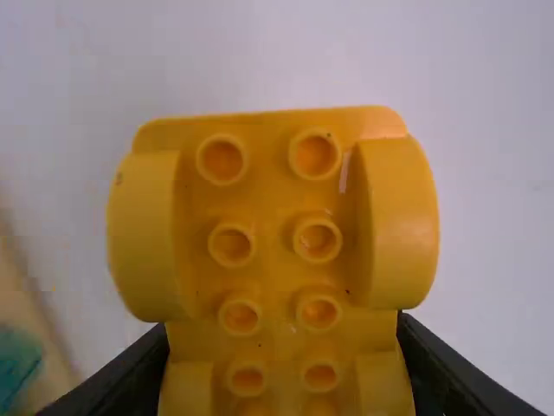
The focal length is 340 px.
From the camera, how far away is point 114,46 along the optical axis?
0.184m

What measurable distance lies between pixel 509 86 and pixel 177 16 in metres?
0.210

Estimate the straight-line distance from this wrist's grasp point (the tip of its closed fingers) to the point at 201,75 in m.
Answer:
0.156

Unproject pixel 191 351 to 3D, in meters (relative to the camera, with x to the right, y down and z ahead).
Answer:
(-0.020, 0.030, 0.072)

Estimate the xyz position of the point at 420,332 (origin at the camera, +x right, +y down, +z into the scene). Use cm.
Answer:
(3.1, 2.7, 7.6)

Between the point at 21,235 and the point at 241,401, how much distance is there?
18.4cm

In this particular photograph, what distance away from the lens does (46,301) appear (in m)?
0.194

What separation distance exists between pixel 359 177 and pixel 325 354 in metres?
0.039

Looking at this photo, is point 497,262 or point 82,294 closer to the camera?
point 82,294

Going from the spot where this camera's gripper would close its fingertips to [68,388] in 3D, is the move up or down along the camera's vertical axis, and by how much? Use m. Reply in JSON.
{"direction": "down", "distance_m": 0.073}

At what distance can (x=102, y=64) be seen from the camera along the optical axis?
0.185m

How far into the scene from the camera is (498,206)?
0.229 metres

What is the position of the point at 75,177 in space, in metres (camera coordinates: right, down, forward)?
(-0.119, -0.019, 0.191)

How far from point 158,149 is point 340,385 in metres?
0.062

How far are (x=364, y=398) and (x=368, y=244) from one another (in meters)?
0.033

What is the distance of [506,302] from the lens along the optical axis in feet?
0.791

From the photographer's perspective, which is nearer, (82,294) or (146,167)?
(146,167)

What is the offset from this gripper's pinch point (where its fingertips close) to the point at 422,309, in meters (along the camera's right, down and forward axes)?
(0.095, 0.034, 0.138)

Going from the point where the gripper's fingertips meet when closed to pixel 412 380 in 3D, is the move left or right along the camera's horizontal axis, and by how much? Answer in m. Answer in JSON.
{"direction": "right", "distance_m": 0.029}

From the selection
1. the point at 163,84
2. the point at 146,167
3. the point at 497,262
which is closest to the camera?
the point at 146,167

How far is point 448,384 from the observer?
6.2 centimetres

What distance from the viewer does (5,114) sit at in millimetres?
182

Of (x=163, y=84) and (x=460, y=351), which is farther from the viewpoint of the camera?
(x=460, y=351)

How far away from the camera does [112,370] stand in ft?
0.212

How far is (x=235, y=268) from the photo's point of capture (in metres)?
0.068

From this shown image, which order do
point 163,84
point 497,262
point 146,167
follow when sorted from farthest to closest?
1. point 497,262
2. point 163,84
3. point 146,167

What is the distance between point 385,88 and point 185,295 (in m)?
0.189
